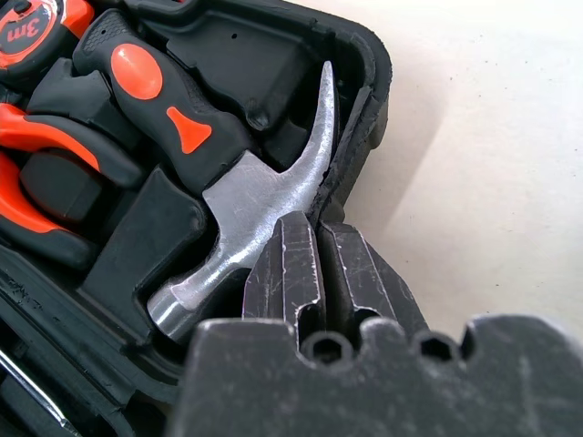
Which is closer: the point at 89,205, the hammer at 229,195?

the hammer at 229,195

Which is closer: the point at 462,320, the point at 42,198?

the point at 462,320

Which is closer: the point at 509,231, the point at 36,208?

the point at 509,231

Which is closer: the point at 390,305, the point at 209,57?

the point at 390,305

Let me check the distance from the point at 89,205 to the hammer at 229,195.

6 centimeters

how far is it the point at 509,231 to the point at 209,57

13 centimeters

